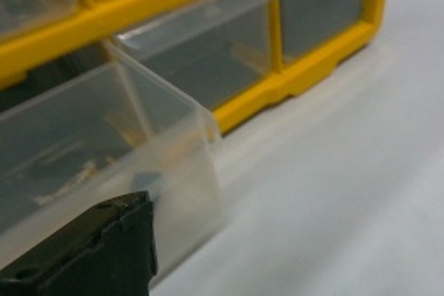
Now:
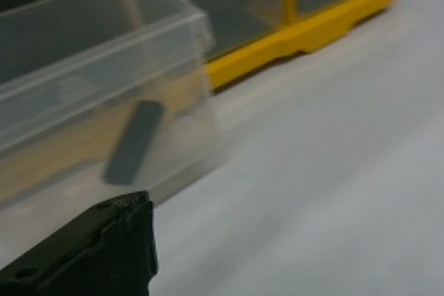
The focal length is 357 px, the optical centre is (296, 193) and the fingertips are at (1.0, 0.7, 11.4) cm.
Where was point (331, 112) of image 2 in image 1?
[326, 161]
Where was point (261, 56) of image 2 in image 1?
[251, 106]
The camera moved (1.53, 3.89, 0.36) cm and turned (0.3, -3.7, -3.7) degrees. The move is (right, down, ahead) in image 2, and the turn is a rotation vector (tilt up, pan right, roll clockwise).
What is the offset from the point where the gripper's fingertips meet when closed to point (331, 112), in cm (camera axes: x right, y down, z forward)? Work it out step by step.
Same point in image 1: (326, 161)
Lens distortion: small
With the camera's turn undone = (326, 161) rotated by (-0.3, 3.7, 3.7) degrees = (351, 165)
Parallax in y = 165 - 112 = 53 px
Pixels from centre = 165 - 193 = -28 px
Depth = (focal length * move down - pixels from centre * move ahead) / parallax = (357 * 3.89 - (-28) * 0.36) / 53 = (1388.73 - (-10.08)) / 53 = 1398.81 / 53 = 26.4 cm
Right of the camera = (x - centre x) * depth / focal length = (331 - 296) * 26.4 / 357 = 2.6 cm
Down from the camera = (y - centre y) * depth / focal length = (112 - 193) * 26.4 / 357 = -6.0 cm
From the fingertips = (right, down, depth) - fingertips = (2.6, -6.0, 26.4) - (1.0, 0.7, 11.4) = (1.6, -6.7, 15.0) cm
Is that point where the fingertips would close? no
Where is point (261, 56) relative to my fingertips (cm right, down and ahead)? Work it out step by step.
Same point in image 1: (251, 106)
Lens distortion: small
With the camera's turn undone = (251, 106) rotated by (-0.3, 3.7, 3.7) degrees = (280, 106)
Parallax in y = 106 - 56 = 50 px
Pixels from centre = 106 - 193 = -87 px
Depth = (focal length * move down - pixels from centre * move ahead) / parallax = (357 * 3.89 - (-87) * 0.36) / 50 = (1388.73 - (-31.32)) / 50 = 1420.05 / 50 = 28.4 cm
Right of the camera = (x - centre x) * depth / focal length = (261 - 296) * 28.4 / 357 = -2.8 cm
Down from the camera = (y - centre y) * depth / focal length = (56 - 193) * 28.4 / 357 = -10.9 cm
From the fingertips = (right, down, depth) - fingertips = (-2.8, -10.9, 28.4) - (1.0, 0.7, 11.4) = (-3.8, -11.6, 17.0) cm
Is that point where the fingertips would close? no
